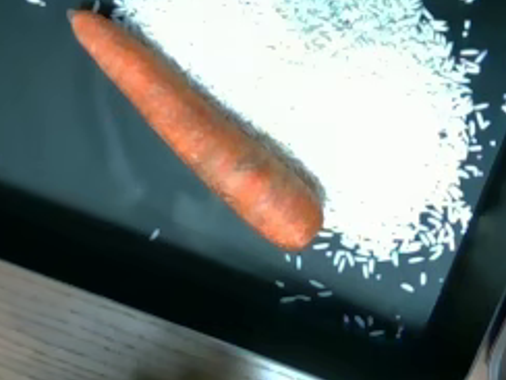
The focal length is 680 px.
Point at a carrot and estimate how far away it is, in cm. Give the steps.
Position in the image: (258, 183)
Opposite edges: (68, 14), (313, 234)
Span in pixels = sqrt((313 - 68)^2 + (234 - 14)^2) = 329 px
Actual span: about 13.6 cm
Depth = focal length * actual span / span in pixels = 680 * 13.6 / 329 = 28.1 cm
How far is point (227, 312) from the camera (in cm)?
29.0
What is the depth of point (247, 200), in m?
0.27
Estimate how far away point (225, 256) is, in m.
0.30
